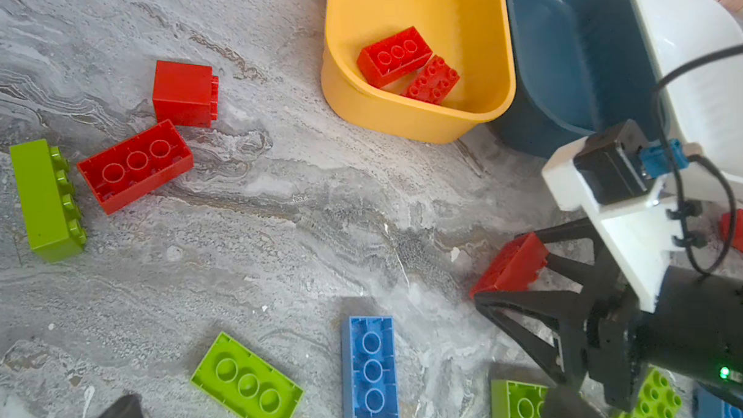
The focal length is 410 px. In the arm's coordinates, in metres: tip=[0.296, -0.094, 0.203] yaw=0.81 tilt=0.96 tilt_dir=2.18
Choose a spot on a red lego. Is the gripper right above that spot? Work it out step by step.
Red lego: at (149, 160)
Where the gripper would land: (262, 398)
Gap right in the picture ~ -0.089 m
Gap up in the picture ~ 0.135 m
Picture right, in the arm's axes = (cos(yaw), sin(yaw)) = (cos(0.81), sin(0.81)) = (0.689, 0.724)
Picture up, in the arm's axes = (-sin(yaw), cos(yaw)) = (-0.724, 0.689)
Move = gap right * picture right + gap up * picture up = -0.089 * (0.689, 0.724) + 0.135 * (-0.724, 0.689) = (-0.159, 0.029) m
Target = tip + move = (0.296, -0.094) + (-0.159, 0.029) = (0.137, -0.065) m
Distance to move = sqrt((-0.159)**2 + 0.029**2) = 0.162 m
Lined up (within 0.02 m)? 0.162 >= 0.02, so no
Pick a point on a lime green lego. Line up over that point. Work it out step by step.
Lime green lego: at (51, 211)
Where the gripper would land: (262, 398)
Gap right in the picture ~ -0.131 m
Gap up in the picture ~ 0.092 m
Picture right, in the arm's axes = (cos(yaw), sin(yaw)) = (cos(0.81), sin(0.81)) = (0.689, 0.724)
Picture up, in the arm's axes = (-sin(yaw), cos(yaw)) = (-0.724, 0.689)
Move = gap right * picture right + gap up * picture up = -0.131 * (0.689, 0.724) + 0.092 * (-0.724, 0.689) = (-0.157, -0.031) m
Target = tip + move = (0.296, -0.094) + (-0.157, -0.031) = (0.139, -0.125) m
Distance to move = sqrt((-0.157)**2 + (-0.031)**2) = 0.160 m
Lined up before moving (within 0.02 m)? 0.160 >= 0.02, so no
